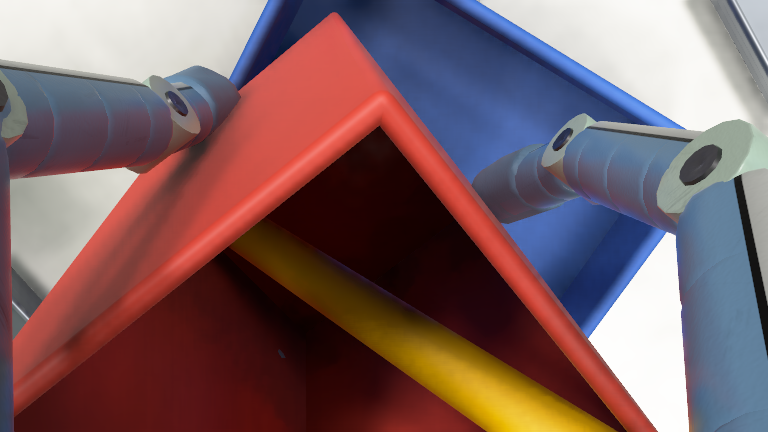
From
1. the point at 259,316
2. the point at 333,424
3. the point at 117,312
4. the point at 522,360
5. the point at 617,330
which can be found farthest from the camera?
the point at 617,330

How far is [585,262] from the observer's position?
0.205m

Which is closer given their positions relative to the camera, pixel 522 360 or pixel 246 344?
pixel 522 360

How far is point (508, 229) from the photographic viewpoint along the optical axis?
0.669 feet

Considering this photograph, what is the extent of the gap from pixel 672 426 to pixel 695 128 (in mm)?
106

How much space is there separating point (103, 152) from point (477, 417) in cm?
6.5

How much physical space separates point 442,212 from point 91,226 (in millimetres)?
115

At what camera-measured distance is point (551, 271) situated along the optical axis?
20.7cm

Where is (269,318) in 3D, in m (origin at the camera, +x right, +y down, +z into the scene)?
(-0.031, 0.028, 0.180)

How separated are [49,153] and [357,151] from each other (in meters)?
0.103

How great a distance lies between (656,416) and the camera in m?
0.233

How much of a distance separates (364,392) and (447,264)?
0.131 ft

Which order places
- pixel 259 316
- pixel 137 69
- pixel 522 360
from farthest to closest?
pixel 137 69 → pixel 259 316 → pixel 522 360

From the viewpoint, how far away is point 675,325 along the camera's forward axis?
0.223 metres

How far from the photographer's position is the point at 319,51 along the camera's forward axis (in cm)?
12.1

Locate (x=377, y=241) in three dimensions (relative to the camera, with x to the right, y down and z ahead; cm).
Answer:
(-0.2, 0.7, 18.8)

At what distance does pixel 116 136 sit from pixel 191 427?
5.5 centimetres

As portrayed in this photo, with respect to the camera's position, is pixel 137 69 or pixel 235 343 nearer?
pixel 235 343

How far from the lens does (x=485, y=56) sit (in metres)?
0.190

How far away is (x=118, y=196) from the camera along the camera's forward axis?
211mm

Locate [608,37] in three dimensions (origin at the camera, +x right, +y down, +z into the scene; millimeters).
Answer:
(66, -53, 196)

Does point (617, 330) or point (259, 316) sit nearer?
point (259, 316)

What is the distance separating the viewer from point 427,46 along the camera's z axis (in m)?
0.191
